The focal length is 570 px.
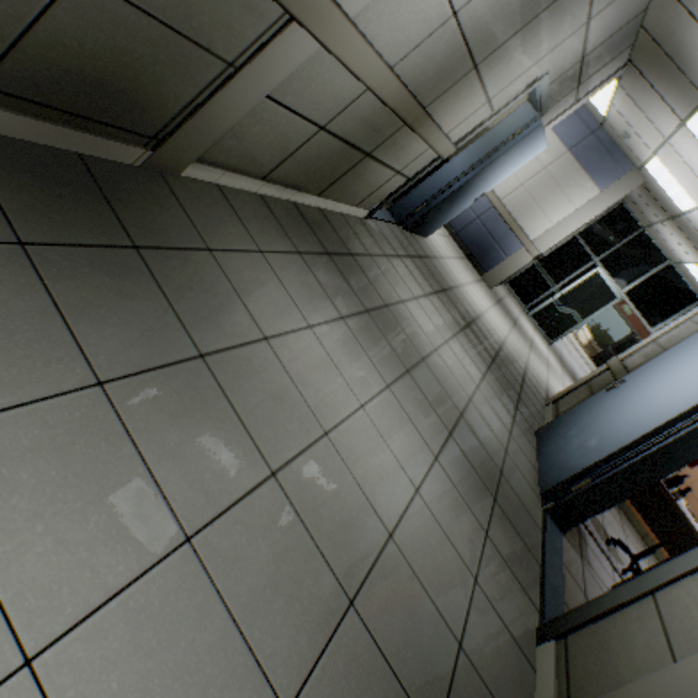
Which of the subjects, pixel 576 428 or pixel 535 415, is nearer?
pixel 576 428

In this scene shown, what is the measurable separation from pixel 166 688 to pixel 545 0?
4087 millimetres

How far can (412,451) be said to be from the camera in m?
3.25

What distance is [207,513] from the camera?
177 cm

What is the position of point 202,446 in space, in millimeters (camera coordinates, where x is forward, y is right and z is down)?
(1902, -465, 292)

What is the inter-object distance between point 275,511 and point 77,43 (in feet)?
5.49

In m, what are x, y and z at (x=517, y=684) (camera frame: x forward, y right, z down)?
(2.73, 0.75, 1.44)

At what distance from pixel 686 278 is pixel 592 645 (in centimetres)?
1177

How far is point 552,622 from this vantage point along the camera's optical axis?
3.21 metres

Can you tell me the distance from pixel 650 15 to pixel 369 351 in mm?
4344

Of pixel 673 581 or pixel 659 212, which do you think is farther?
pixel 659 212

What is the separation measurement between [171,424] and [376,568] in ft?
3.32

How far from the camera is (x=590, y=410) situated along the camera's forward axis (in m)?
5.55

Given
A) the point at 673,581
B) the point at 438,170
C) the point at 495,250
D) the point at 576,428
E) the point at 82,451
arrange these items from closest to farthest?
the point at 82,451 → the point at 673,581 → the point at 576,428 → the point at 438,170 → the point at 495,250

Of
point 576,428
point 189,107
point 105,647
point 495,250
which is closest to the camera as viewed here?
point 105,647

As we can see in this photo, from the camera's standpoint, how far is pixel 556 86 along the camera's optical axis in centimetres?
550

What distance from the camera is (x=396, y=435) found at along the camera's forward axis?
320cm

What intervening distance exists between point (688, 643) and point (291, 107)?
301 centimetres

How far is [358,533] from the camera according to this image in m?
2.36

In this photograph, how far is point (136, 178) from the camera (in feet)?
8.11

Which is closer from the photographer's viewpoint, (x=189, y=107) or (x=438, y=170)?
(x=189, y=107)

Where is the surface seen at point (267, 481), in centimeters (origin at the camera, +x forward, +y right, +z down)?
(208, -28, 44)

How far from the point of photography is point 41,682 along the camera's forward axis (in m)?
1.20
